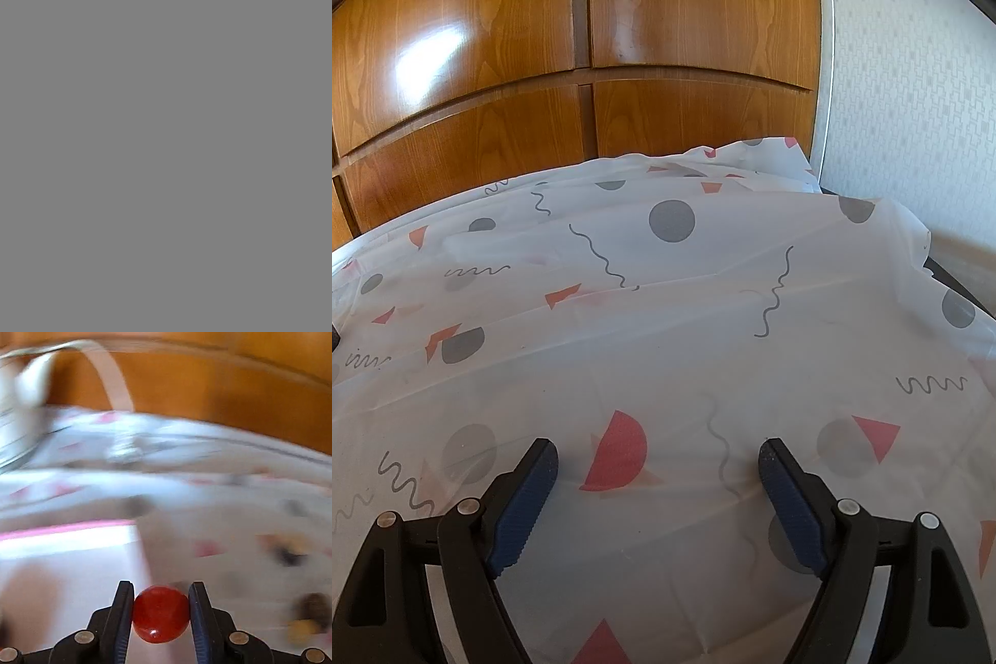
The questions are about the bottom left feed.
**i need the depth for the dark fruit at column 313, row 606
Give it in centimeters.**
About 20.2 cm.

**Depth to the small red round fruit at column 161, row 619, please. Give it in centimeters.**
About 10.3 cm.

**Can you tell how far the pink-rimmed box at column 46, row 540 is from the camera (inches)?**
About 8.6 in.

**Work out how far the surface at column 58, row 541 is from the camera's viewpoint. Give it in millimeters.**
About 223 mm.

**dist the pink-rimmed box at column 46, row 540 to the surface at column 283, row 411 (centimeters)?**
About 41.7 cm.

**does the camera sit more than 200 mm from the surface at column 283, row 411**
Yes.

